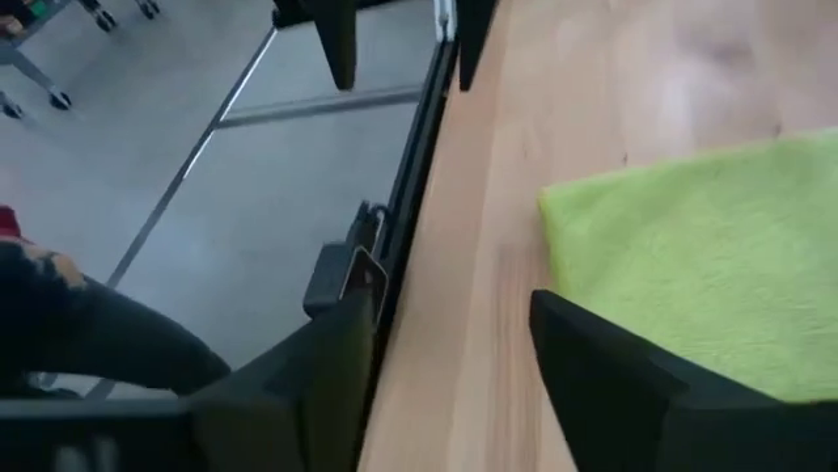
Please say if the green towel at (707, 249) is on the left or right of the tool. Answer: right
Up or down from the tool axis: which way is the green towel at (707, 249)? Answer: Down.
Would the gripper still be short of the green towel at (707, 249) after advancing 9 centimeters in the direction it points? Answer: Yes.
